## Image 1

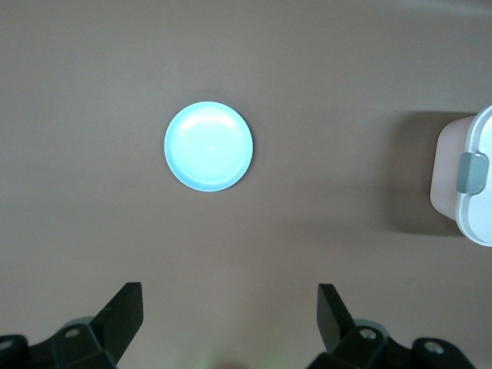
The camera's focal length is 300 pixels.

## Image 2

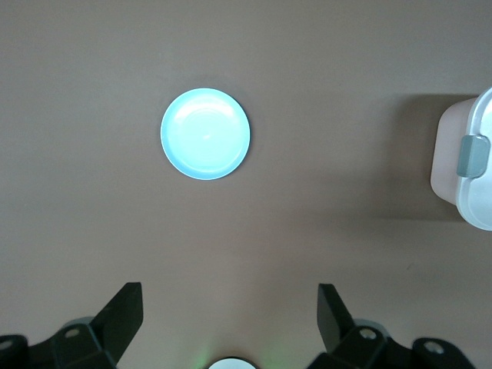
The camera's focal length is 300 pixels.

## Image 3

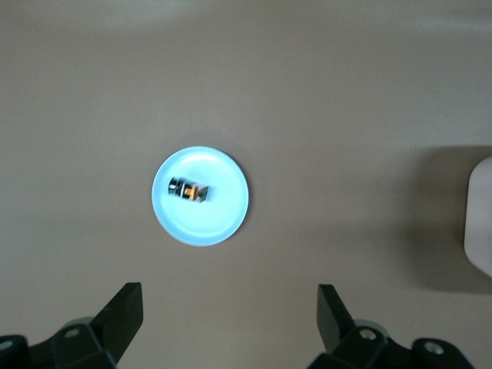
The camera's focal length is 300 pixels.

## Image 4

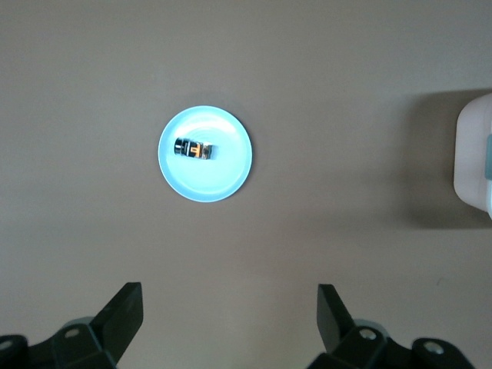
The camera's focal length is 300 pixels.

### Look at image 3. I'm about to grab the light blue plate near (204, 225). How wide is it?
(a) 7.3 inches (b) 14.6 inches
a

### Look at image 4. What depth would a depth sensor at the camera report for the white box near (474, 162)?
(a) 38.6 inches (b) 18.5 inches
b

